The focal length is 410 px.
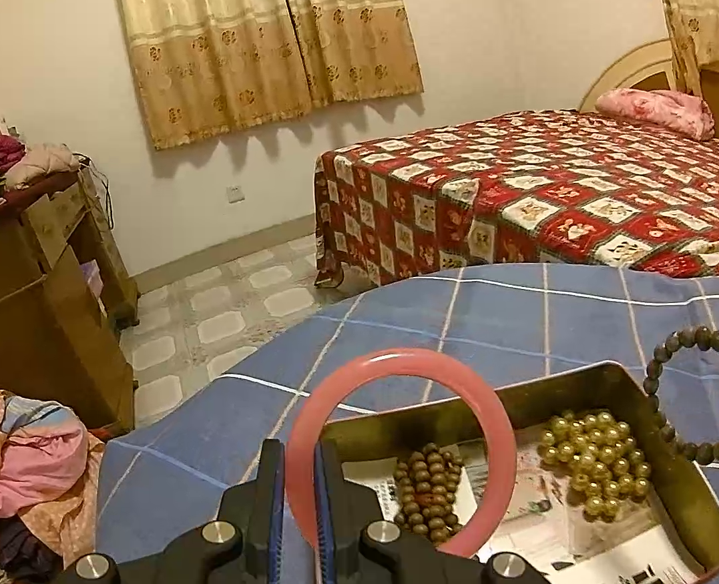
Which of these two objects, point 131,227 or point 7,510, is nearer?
point 7,510

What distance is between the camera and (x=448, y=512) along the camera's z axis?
0.614 ft

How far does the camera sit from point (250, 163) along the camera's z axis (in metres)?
2.039

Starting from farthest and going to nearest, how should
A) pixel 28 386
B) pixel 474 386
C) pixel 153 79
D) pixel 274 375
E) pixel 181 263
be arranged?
pixel 181 263, pixel 153 79, pixel 28 386, pixel 274 375, pixel 474 386

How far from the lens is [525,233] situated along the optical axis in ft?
1.955

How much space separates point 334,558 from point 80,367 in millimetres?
1081

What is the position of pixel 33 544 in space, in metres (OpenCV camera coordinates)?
(-0.713, 0.551, 0.563)

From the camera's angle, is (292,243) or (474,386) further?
(292,243)

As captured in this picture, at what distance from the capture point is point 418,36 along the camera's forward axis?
211.1 cm

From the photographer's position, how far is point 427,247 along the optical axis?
0.900 metres

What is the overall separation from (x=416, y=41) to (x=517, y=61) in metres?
0.852

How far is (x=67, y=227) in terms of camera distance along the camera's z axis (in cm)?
110.5

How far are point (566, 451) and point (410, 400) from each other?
11.8cm

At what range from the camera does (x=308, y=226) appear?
7.560 ft

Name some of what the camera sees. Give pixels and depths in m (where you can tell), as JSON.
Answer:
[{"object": "bed", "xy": [591, 199], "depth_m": 0.587}, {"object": "open metal tin", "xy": [691, 486]}, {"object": "blue checked cloth", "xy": [491, 306], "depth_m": 0.365}, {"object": "brown bead bracelet", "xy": [424, 486]}, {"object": "pink bangle", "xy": [424, 363]}]

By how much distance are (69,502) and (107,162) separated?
1612 mm

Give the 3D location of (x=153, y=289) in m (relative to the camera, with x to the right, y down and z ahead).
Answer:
(-1.100, -0.036, 2.024)

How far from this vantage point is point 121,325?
1697mm
